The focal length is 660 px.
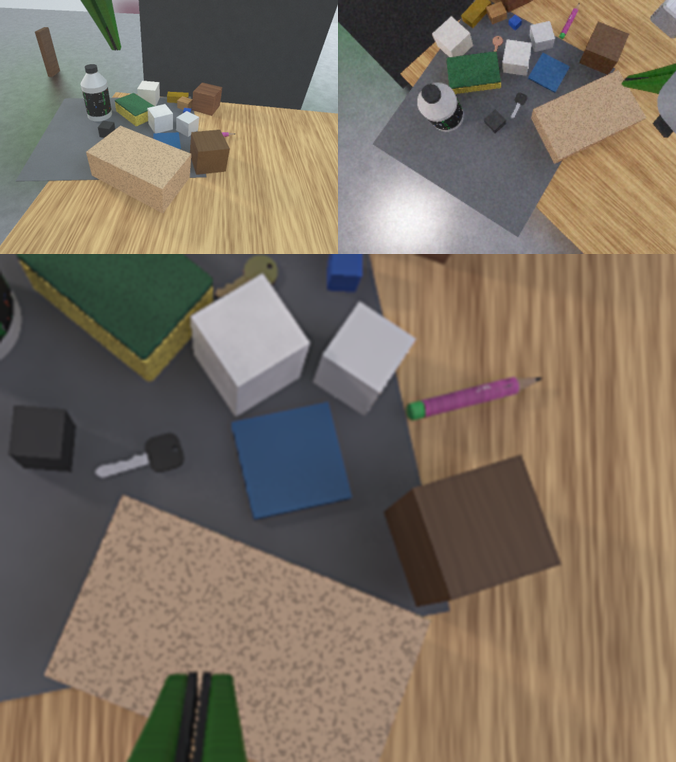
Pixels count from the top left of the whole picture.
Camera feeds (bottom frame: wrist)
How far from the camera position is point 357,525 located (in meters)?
0.429

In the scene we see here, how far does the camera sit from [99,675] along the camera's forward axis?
1.041 ft

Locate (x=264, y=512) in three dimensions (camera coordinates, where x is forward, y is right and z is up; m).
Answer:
(0.413, -0.049, -0.004)

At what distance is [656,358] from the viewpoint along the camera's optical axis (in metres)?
0.493

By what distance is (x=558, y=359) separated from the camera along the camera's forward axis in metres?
0.480

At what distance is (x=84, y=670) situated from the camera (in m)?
0.316

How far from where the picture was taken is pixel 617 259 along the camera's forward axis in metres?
0.503

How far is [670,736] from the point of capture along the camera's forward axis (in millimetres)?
439

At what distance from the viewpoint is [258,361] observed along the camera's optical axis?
387 millimetres

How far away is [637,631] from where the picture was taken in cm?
45.0
